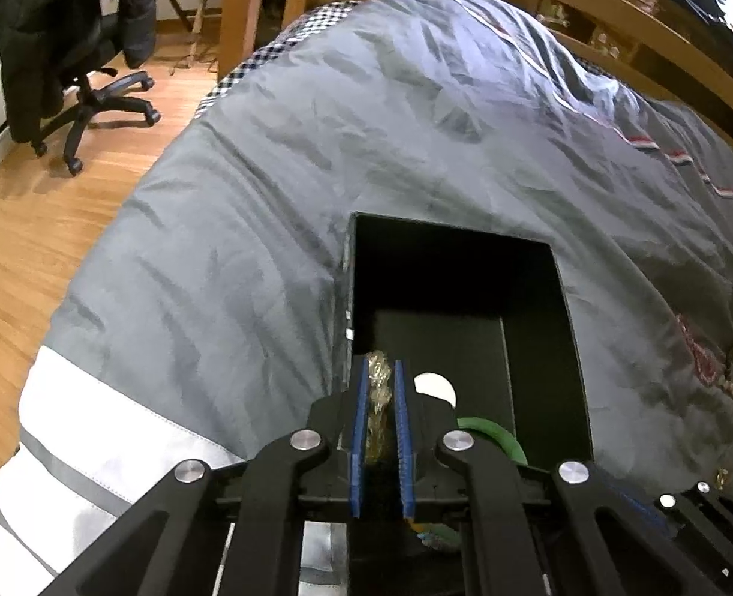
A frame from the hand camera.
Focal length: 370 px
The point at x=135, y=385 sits 5.4 inches from the camera.
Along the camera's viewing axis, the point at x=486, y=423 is 7.8 inches out.
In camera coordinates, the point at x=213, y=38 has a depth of 59.9 inches.
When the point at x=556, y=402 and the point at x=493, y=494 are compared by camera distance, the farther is the point at x=556, y=402.
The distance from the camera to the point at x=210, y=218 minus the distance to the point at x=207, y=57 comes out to -47.7 inches.
